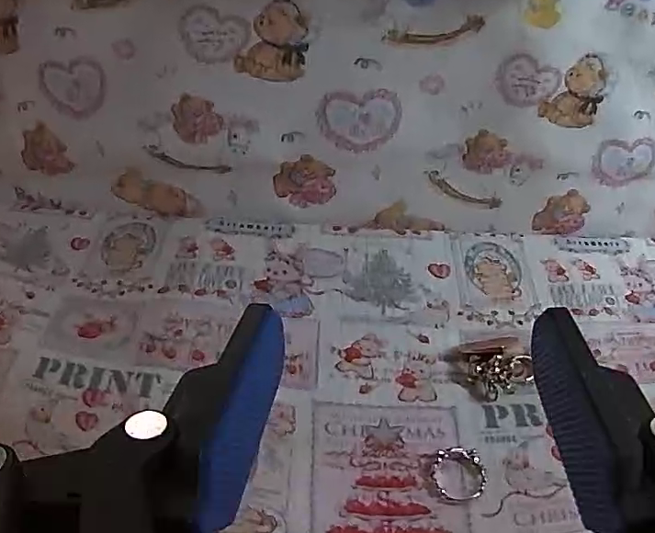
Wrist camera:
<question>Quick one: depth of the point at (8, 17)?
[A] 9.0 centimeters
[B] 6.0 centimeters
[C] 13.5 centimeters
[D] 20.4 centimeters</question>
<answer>[D]</answer>
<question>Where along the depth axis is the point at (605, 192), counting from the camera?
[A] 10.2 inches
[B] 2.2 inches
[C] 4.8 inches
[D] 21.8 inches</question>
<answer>[A]</answer>
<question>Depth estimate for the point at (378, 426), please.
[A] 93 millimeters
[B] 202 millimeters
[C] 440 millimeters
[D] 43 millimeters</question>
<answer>[B]</answer>
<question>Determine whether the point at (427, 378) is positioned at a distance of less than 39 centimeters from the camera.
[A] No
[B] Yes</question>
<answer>[B]</answer>
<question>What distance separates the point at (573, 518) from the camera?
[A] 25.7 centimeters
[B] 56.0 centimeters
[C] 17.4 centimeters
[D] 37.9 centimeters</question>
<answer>[C]</answer>
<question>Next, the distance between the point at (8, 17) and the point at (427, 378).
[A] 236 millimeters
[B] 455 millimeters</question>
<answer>[A]</answer>
